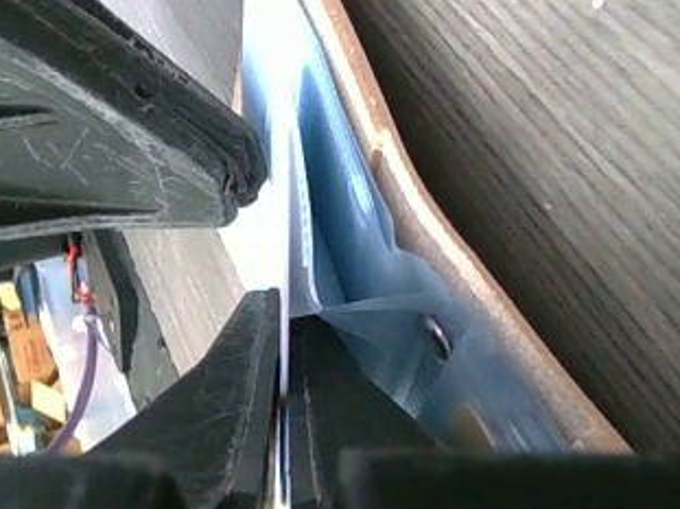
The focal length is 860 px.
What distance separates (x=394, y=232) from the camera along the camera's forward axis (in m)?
0.122

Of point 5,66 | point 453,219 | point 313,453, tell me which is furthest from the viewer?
point 5,66

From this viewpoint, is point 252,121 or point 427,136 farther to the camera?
point 252,121

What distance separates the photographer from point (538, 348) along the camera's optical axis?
4.06 inches

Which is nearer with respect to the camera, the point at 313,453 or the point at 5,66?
the point at 313,453

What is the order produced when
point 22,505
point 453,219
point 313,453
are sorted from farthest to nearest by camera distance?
point 453,219
point 313,453
point 22,505

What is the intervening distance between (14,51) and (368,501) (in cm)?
12.8

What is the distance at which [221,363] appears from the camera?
0.107m

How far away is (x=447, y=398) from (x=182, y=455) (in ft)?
0.163

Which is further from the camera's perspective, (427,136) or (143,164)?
(143,164)

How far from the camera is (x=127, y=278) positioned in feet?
1.254

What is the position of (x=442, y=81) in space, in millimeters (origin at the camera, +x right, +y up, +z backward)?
(14, 23, -116)

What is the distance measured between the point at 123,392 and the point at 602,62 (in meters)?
0.404

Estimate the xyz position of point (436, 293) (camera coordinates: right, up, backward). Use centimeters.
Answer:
(1.3, -0.5, -11.7)

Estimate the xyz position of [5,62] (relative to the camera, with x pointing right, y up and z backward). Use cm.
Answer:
(-5.9, 3.4, -14.6)

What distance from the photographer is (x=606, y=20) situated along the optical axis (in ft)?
0.281

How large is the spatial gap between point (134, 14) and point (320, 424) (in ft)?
0.682

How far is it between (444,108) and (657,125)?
1.49 inches

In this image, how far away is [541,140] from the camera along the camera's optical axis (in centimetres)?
10.0

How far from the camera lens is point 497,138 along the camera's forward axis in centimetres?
10.8

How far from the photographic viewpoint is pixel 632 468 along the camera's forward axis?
0.036 metres

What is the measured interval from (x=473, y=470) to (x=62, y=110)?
13.1 cm

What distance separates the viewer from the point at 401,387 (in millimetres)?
128
